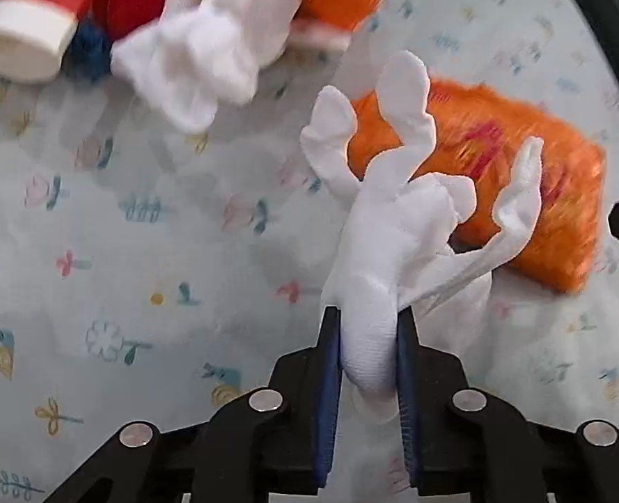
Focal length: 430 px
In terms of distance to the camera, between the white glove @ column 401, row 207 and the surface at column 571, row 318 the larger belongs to the surface at column 571, row 318.
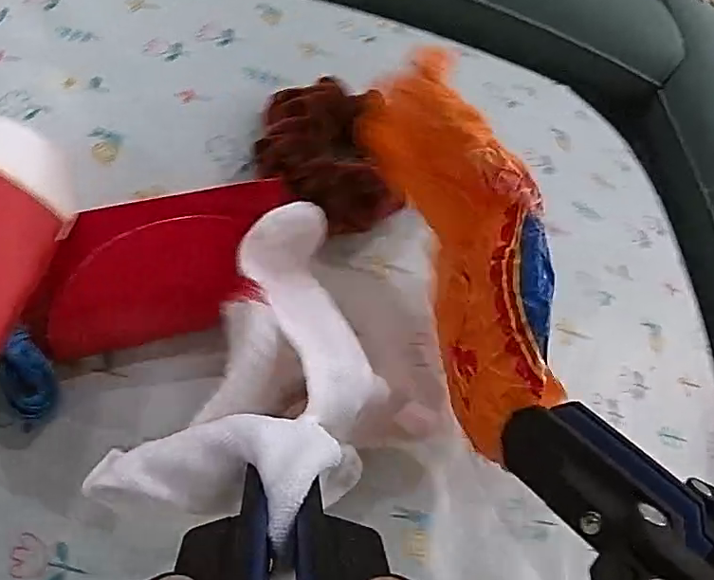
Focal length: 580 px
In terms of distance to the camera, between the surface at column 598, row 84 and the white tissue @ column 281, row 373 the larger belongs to the surface at column 598, row 84.
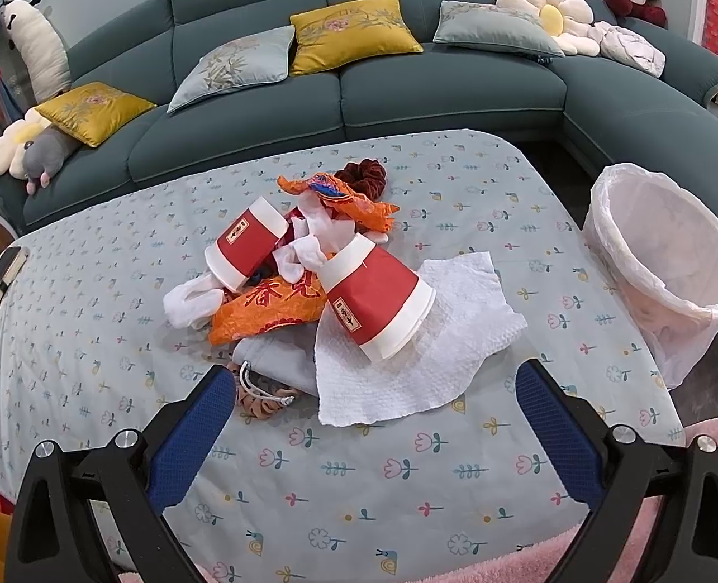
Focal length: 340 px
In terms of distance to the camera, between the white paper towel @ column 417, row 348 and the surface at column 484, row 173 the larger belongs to the surface at column 484, row 173.
